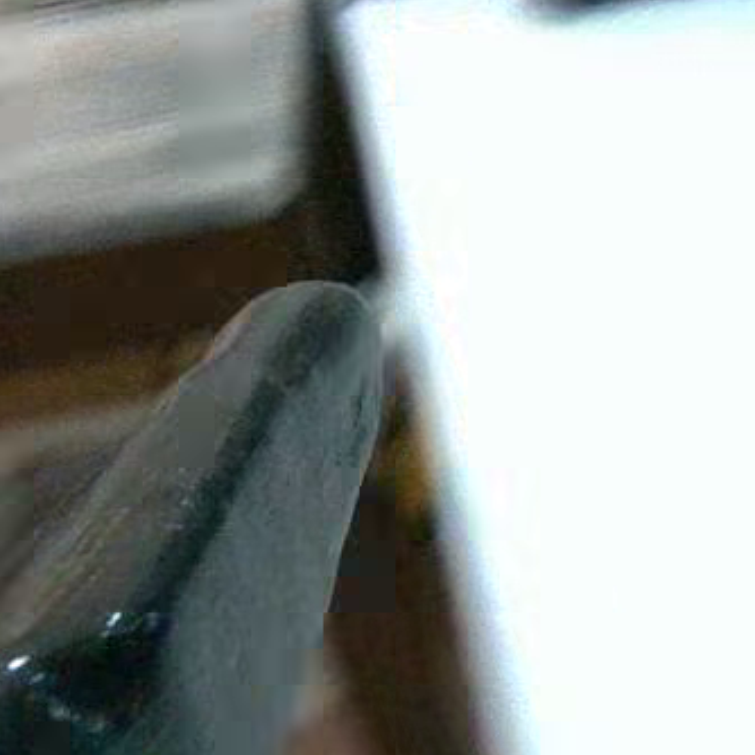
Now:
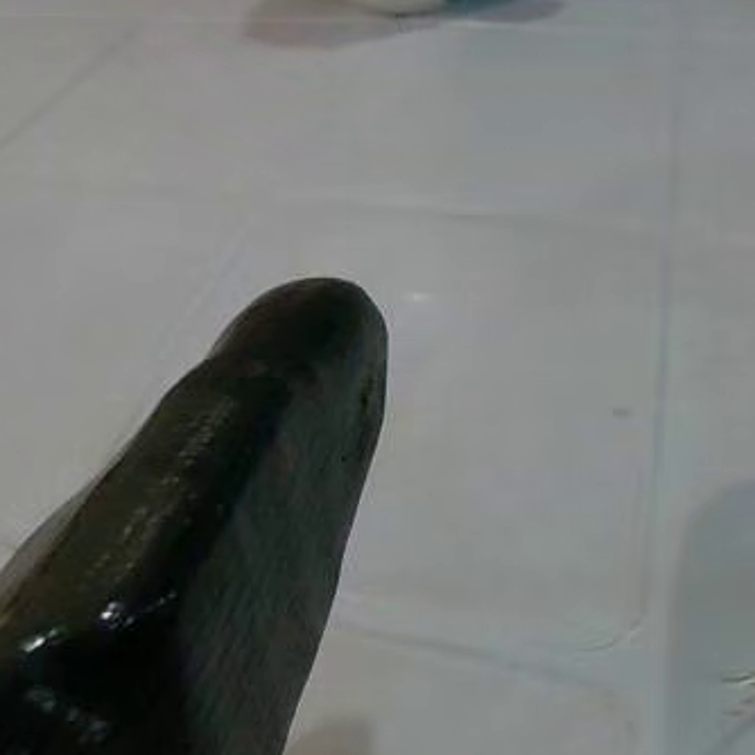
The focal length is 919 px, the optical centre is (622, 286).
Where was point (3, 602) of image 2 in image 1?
on the gripper
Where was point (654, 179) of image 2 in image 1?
out of view
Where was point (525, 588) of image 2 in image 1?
out of view
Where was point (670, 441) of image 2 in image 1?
out of view
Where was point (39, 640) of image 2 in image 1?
on the gripper
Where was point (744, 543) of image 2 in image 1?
out of view
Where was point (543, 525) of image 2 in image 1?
out of view
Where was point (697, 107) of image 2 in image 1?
out of view
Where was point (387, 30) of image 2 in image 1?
out of view
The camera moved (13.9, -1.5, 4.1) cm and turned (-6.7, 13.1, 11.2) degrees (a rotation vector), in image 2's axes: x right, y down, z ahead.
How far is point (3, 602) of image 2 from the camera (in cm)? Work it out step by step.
In image 1: it moves with the camera, so can't triangulate
Depth by eye ~ 5.8 cm
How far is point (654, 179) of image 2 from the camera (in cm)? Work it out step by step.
In image 1: out of view, so can't triangulate
Depth by eye ~ 24.5 cm
